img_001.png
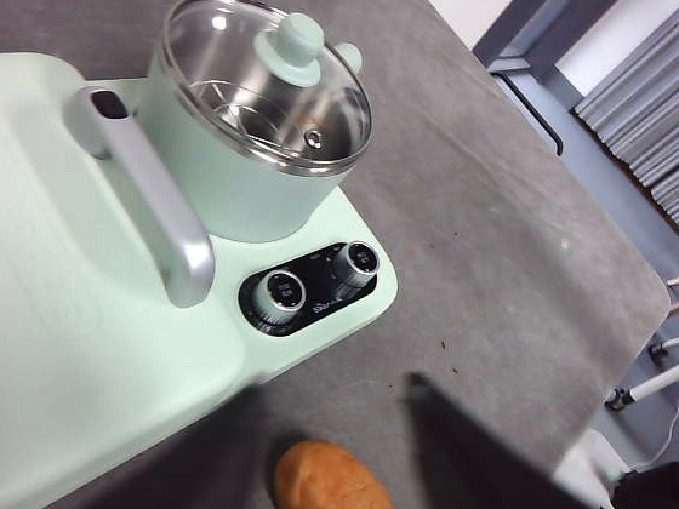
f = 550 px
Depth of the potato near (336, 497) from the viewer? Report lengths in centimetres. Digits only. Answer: 34.3
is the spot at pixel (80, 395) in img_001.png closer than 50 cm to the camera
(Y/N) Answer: Y.
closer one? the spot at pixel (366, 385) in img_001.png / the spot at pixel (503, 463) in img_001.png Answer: spot at pixel (503, 463) in img_001.png
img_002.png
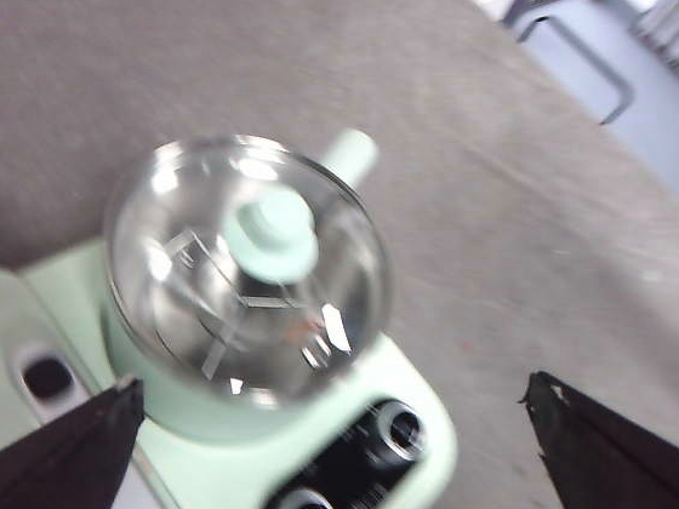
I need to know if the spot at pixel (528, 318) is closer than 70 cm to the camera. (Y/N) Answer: Y.
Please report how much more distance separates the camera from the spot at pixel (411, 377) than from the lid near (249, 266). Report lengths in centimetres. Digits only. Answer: 12.4
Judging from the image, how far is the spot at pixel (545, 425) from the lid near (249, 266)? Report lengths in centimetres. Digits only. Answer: 18.7
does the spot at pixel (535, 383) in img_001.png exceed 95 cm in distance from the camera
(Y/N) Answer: N.
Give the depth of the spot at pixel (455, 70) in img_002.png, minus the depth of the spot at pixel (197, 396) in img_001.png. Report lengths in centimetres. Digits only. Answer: 42.4
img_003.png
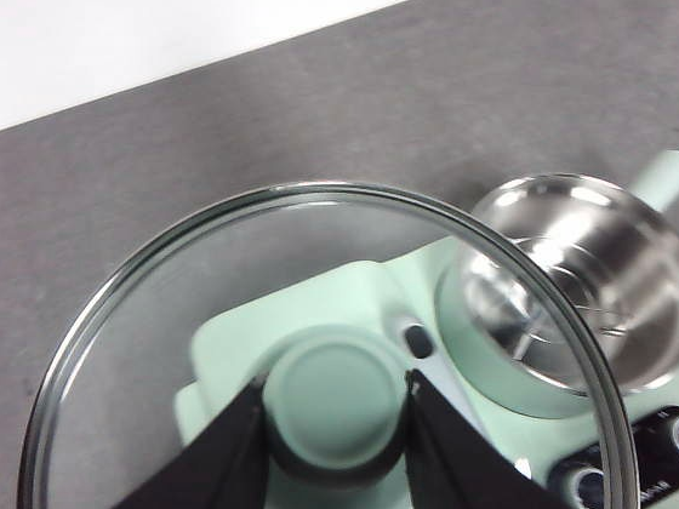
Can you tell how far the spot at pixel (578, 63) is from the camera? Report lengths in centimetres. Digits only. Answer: 62.6
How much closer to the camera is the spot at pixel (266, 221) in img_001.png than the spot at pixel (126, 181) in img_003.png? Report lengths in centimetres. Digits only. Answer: 16.5
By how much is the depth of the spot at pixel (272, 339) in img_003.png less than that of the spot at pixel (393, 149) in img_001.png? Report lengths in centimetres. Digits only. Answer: 28.7
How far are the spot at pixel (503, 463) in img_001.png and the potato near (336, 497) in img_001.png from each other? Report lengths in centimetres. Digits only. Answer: 28.8
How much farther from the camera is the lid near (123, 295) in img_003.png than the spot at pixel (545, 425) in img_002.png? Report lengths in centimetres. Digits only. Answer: 5.1
